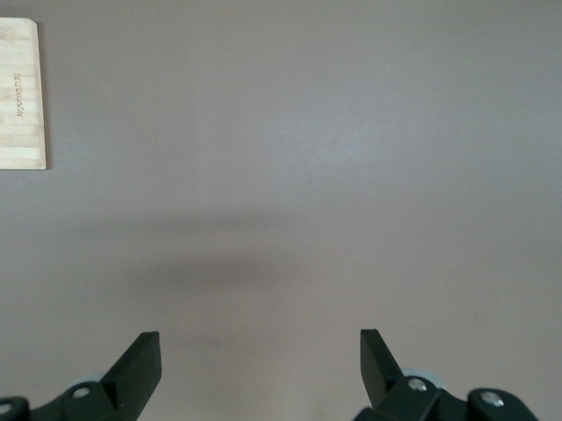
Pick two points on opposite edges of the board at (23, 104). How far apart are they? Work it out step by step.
Real span ≈ 23.8 cm
Edges: (23, 18), (23, 168)
Span in pixels = 168 - 18 = 150 px
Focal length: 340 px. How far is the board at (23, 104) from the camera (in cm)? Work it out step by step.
Distance = focal length * real span / span in pixels = 340 * 23.8 / 150 = 53.9 cm
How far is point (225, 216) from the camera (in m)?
0.59
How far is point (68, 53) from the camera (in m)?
0.56
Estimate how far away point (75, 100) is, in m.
0.56
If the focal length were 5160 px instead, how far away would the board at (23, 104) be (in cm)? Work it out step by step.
Distance = focal length * real span / span in pixels = 5160 * 23.8 / 150 = 818.7 cm
